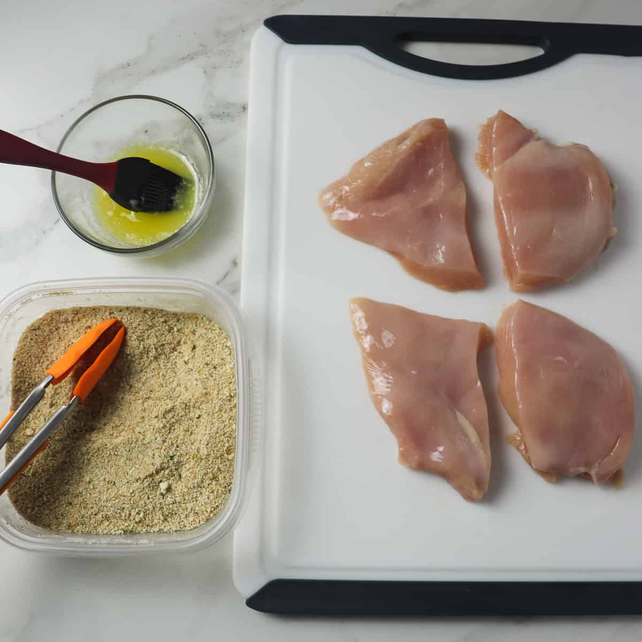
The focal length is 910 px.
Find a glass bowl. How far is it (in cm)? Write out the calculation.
Pixel: (108, 147)
Endpoints: (63, 219), (192, 116)
Span in the image = √((192 - 63)² + (219 - 116)²) = 165 px
Physical span ≈ 10.6 cm
Distance from the camera = focal length × physical span / span in the image = 910 × 10.6 / 165 = 58.5 cm
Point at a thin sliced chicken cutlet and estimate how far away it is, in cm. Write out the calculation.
Pixel: (429, 389)
Endpoints: (386, 304), (481, 497)
Span in the image = √((481 - 386)² + (497 - 304)²) = 215 px
Physical span ≈ 12.7 cm
Distance from the camera = focal length × physical span / span in the image = 910 × 12.7 / 215 = 53.8 cm
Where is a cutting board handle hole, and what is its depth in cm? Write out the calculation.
Pixel: (471, 51)
Endpoints: (397, 45), (541, 54)
Span in the image = √((541 - 397)² + (54 - 45)²) = 144 px
Physical span ≈ 9.7 cm
Distance from the camera = focal length × physical span / span in the image = 910 × 9.7 / 144 = 61.3 cm
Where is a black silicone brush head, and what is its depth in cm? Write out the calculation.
Pixel: (145, 185)
Endpoints: (115, 178), (177, 193)
Span in the image = √((177 - 115)² + (193 - 178)²) = 64 px
Physical span ≈ 3.9 cm
Distance from the camera = focal length × physical span / span in the image = 910 × 3.9 / 64 = 55.5 cm
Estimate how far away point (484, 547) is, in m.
0.53
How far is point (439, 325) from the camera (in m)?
0.55
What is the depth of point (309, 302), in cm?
55.8
